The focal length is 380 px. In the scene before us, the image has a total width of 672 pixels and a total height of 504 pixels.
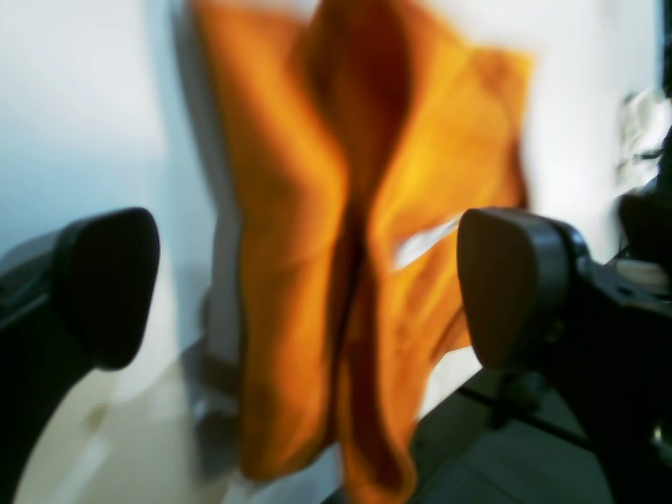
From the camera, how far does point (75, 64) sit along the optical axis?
102 millimetres

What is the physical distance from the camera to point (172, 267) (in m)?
0.127

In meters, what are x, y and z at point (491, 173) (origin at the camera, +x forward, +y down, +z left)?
(0.293, -0.059, -0.116)

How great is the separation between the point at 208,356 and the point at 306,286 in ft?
0.150

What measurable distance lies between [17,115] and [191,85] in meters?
0.052

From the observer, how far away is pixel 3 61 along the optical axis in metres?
0.090

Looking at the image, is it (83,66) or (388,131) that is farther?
(388,131)

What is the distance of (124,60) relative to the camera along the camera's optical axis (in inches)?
4.37

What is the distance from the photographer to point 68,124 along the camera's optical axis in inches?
3.99

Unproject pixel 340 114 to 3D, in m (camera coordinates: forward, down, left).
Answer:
(0.174, -0.063, -0.002)

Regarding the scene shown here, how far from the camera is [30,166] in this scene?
0.314 ft

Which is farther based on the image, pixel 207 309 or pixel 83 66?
pixel 207 309

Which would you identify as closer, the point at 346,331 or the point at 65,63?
the point at 65,63

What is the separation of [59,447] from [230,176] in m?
0.101

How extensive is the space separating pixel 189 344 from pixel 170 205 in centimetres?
5.0

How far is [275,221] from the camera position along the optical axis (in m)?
0.141

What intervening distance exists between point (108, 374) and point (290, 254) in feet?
0.232

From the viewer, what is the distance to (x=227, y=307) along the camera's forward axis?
0.145 metres

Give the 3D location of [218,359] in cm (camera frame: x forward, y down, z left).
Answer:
(14.4, 4.2, 4.6)

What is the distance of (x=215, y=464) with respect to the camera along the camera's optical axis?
148mm
